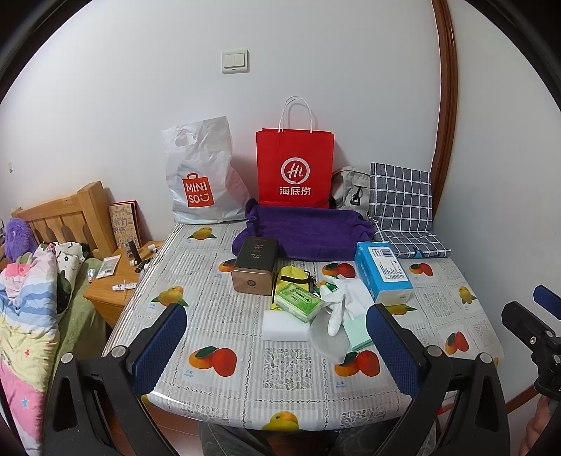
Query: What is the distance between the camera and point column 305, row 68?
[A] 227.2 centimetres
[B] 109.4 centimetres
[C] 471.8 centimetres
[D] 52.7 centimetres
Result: D
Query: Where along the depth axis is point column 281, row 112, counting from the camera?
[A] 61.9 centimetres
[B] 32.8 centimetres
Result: A
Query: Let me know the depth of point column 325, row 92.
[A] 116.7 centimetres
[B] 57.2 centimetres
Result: B
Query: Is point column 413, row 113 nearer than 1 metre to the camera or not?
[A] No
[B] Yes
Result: B
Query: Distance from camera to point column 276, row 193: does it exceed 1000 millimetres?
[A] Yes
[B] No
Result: B
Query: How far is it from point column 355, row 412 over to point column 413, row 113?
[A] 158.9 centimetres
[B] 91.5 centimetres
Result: B
